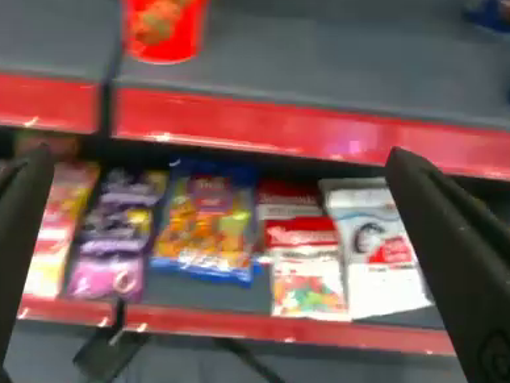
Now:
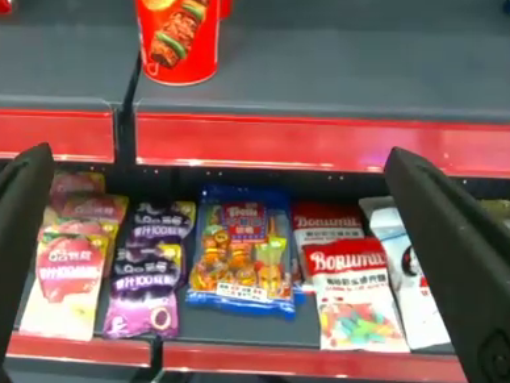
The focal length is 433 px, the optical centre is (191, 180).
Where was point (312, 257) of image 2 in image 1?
[271, 231]
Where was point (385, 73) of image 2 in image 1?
[351, 68]
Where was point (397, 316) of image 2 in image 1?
[343, 289]
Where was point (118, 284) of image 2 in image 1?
[86, 248]
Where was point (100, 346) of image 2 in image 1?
[64, 306]
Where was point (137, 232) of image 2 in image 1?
[106, 198]
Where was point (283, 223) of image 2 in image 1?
[247, 197]
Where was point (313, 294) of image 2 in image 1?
[269, 265]
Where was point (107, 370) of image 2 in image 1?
[69, 328]
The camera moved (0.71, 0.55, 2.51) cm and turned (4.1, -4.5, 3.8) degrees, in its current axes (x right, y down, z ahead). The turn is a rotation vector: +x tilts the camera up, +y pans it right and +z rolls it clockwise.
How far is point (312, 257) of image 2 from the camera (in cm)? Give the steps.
In image 1: (271, 231)
Lens distortion: small
Without the rotation = (271, 231) rotated by (-4.1, 4.5, -3.8) degrees = (312, 257)
Disparity in x = 312 - 312 = 0 px, too small to triangulate
Depth ≈ 67.5 cm
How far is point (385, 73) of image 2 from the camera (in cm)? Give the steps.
In image 1: (351, 68)
Lens distortion: small
Without the rotation = (351, 68) rotated by (-4.1, 4.5, -3.8) degrees = (381, 86)
Disparity in y = 86 - 73 = 13 px
Pixels from centre = 86 - 180 = -94 px
Depth = (focal length * move down - pixels from centre * move ahead) / disparity = (433 * 0.55 - (-94) * 2.51) / 13 = (238.15 - (-235.94)) / 13 = 474.09 / 13 = 36.5 cm
